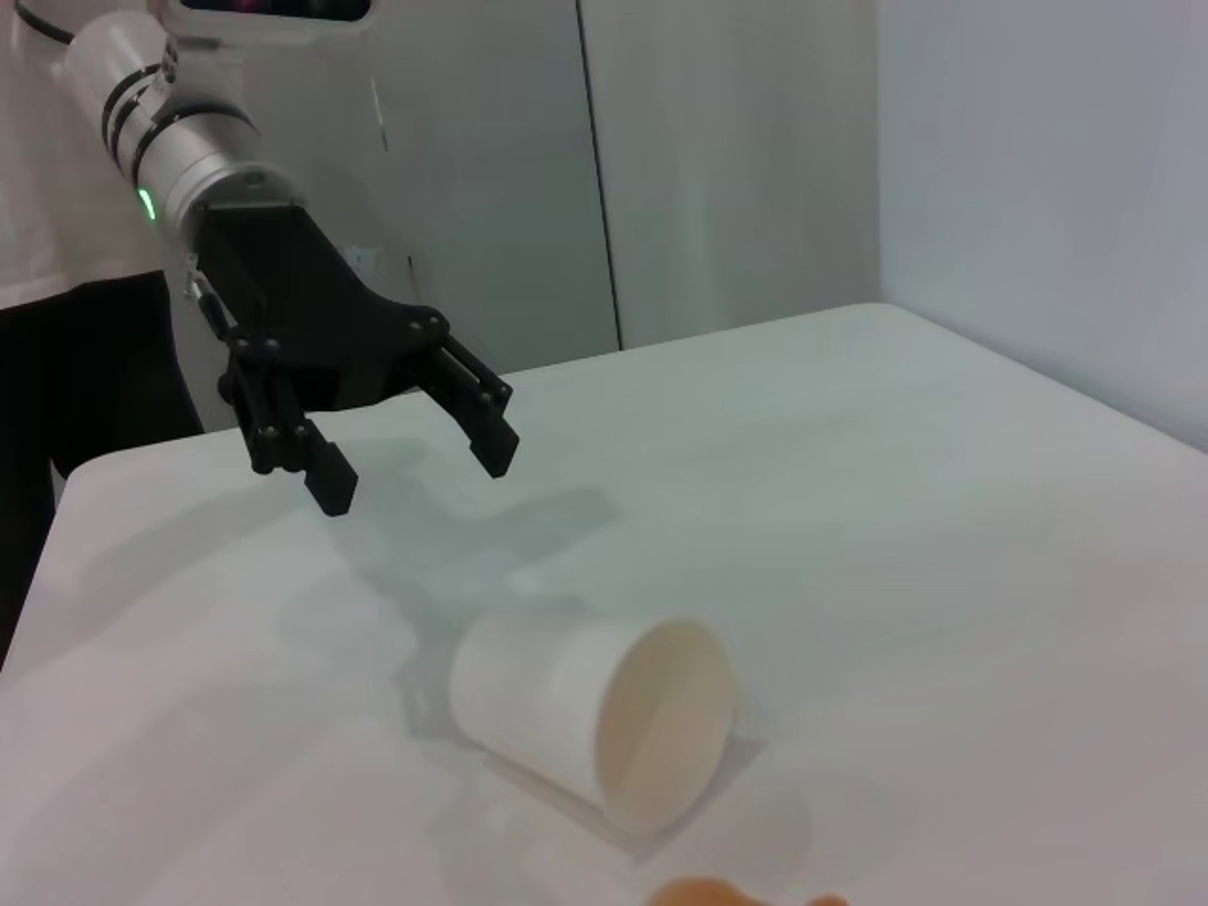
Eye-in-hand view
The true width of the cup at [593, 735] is 64mm.
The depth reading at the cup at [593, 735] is 389mm.
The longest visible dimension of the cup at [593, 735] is 103mm.
